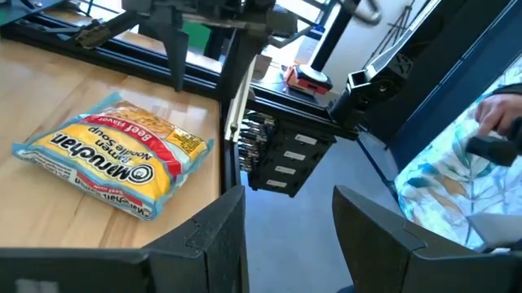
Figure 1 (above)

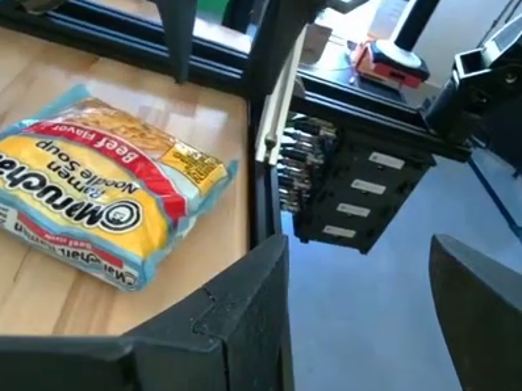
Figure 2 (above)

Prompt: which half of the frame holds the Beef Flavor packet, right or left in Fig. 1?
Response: left

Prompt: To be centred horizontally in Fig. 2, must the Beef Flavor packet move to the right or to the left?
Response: right

